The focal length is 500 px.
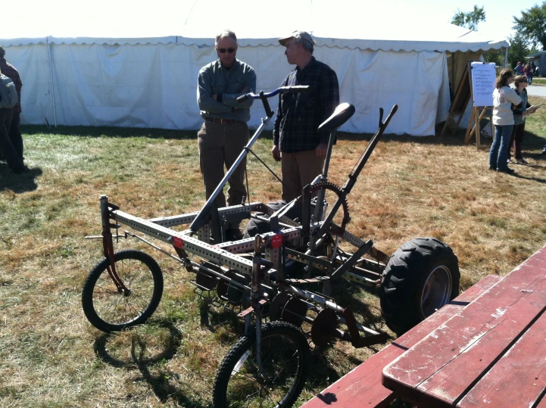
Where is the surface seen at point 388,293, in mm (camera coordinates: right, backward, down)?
(713, -3089, 553)

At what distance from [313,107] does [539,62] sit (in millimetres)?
57556

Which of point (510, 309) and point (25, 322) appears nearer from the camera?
point (510, 309)

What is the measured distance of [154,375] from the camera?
3064 mm

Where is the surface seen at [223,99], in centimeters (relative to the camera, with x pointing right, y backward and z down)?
(-46, -466, -97)

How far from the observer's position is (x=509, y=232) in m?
5.69

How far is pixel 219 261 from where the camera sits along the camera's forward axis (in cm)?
271

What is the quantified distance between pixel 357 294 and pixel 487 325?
1.89 m

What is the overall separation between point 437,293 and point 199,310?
5.75ft

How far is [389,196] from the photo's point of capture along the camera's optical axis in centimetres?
701

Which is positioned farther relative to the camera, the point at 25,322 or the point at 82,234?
the point at 82,234

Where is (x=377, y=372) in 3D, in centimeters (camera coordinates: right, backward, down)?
(48, -231, 78)

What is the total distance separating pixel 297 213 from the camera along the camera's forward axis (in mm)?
4046

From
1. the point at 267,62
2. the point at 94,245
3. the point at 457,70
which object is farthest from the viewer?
the point at 457,70

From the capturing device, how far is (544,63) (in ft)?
170

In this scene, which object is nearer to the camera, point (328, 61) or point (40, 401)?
point (40, 401)

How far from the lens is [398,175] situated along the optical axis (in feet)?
27.0

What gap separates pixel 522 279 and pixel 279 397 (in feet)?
4.98

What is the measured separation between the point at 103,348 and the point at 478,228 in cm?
429

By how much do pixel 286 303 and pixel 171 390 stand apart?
85 cm

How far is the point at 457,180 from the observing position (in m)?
8.08

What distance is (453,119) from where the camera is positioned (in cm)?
1361

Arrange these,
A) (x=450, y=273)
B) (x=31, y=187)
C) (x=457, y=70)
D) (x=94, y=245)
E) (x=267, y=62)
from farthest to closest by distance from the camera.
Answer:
(x=457, y=70)
(x=267, y=62)
(x=31, y=187)
(x=94, y=245)
(x=450, y=273)
